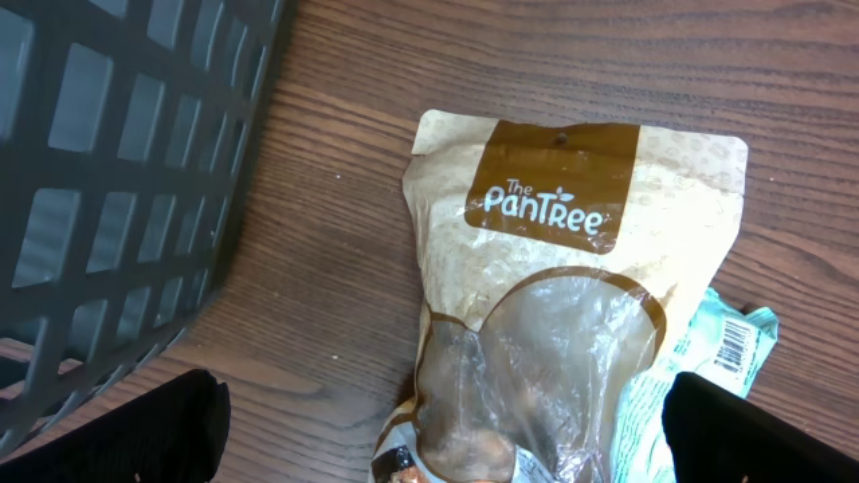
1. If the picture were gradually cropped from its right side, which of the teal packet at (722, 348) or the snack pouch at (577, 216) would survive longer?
The snack pouch
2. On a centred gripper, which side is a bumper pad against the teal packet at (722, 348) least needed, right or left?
Left
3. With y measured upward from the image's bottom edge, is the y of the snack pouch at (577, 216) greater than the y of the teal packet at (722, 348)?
Yes
